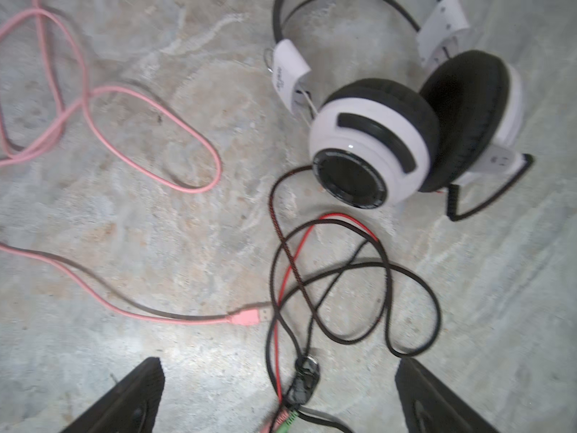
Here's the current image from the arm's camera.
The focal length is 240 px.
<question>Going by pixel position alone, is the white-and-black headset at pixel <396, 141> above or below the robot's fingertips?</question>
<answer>The white-and-black headset at pixel <396, 141> appears above the robot's fingertips in the photo.</answer>
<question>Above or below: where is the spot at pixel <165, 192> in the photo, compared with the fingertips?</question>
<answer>The spot at pixel <165, 192> appears above the fingertips in the photo.</answer>
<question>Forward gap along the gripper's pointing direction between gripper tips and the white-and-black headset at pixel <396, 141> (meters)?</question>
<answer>Looking down the gripper's axis, the fingertips are behind the white-and-black headset at pixel <396, 141> by 0.105 m.</answer>
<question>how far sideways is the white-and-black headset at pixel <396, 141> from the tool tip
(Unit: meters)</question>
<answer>To be in line with the white-and-black headset at pixel <396, 141>, the fingertips should slide 0.081 m to the right.</answer>
